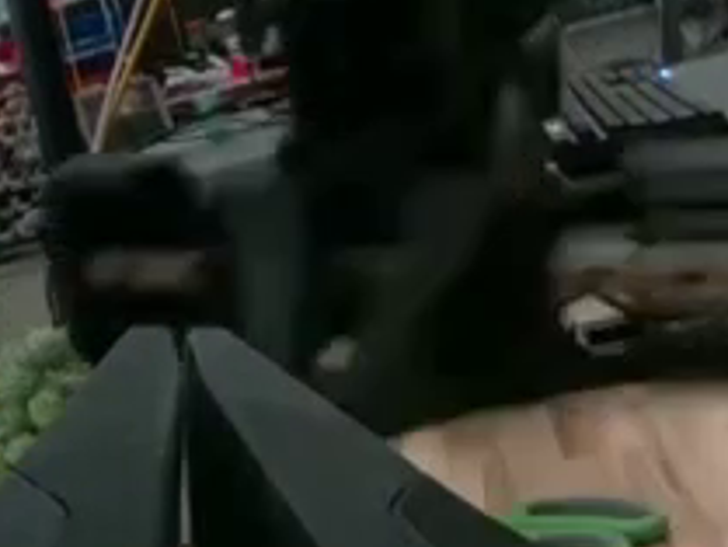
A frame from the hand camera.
> What's the straight distance from the point at (x=545, y=517) over to the point at (x=698, y=238), in centimeters?
34.1
> What's the straight distance from the point at (x=600, y=256) over to the point at (x=102, y=475), in centimeters?
23.1
> What's the straight distance from the point at (x=614, y=350) over to the point at (x=364, y=472), in centimeters?
71.1
> What's the depth to the point at (x=698, y=238), in centimeters?
29.1
> How much distance separates the camera from the point at (x=545, y=517), in centimeters?
60.7
> The point at (x=600, y=256) or the point at (x=102, y=475), which one's closer?
point at (x=102, y=475)
> How far does the point at (x=614, y=350) lie from the point of view of this shot, in centimeters?
77.2
> Looking at this photo, what's the depth of the point at (x=266, y=430), in centimeters?
8.2
